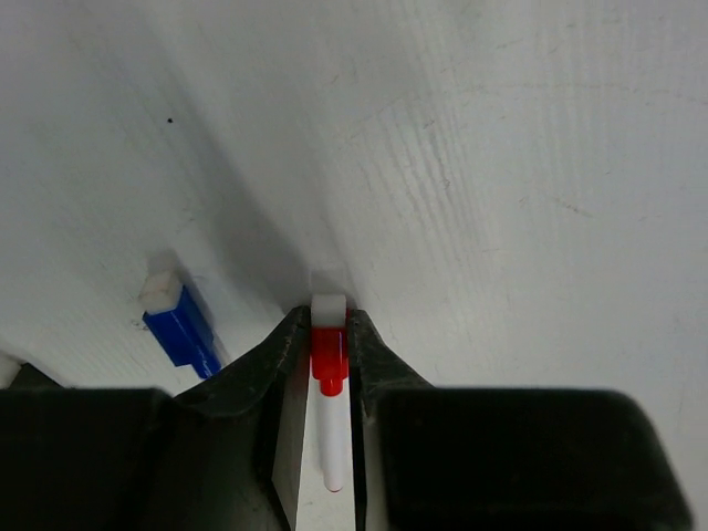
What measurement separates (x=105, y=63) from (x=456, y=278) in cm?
11.6

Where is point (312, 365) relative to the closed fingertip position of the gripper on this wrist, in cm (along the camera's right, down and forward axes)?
(-0.6, 1.7, 0.2)

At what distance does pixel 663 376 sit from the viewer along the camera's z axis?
7.33 inches

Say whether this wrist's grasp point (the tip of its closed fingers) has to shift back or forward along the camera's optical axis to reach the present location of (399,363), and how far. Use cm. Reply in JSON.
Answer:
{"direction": "back", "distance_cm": 5.4}

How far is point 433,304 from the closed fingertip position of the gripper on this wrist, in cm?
3.6

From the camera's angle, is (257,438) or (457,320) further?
(457,320)

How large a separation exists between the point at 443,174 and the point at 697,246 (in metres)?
0.097

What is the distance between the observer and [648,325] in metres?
0.167

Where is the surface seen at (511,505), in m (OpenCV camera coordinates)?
(0.011, 0.016, 0.029)

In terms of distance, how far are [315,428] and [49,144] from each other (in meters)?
0.139

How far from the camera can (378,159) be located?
120 mm

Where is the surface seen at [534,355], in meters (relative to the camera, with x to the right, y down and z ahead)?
(0.075, 0.034, 0.171)

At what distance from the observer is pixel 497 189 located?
12.8 cm

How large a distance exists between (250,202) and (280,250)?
1.8 cm

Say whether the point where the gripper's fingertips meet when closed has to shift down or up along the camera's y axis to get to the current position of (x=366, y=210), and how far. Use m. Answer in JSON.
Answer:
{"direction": "up", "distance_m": 0.034}

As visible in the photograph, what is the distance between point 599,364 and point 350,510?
0.472 feet

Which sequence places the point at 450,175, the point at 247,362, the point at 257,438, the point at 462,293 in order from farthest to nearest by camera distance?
1. the point at 462,293
2. the point at 450,175
3. the point at 247,362
4. the point at 257,438

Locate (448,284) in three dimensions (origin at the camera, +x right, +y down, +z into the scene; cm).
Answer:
(3.5, 0.5, 14.7)

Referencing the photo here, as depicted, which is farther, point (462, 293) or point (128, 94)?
point (462, 293)

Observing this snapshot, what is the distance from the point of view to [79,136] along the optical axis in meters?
0.110

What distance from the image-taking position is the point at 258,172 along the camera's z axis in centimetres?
11.9

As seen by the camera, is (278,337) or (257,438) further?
(278,337)

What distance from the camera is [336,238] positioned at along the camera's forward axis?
0.133 m

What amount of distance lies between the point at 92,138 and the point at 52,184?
1.9 centimetres

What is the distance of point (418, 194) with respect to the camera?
0.416 ft

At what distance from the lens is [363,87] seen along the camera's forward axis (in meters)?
0.109

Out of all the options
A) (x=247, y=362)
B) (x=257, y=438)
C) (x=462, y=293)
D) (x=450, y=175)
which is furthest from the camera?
(x=462, y=293)
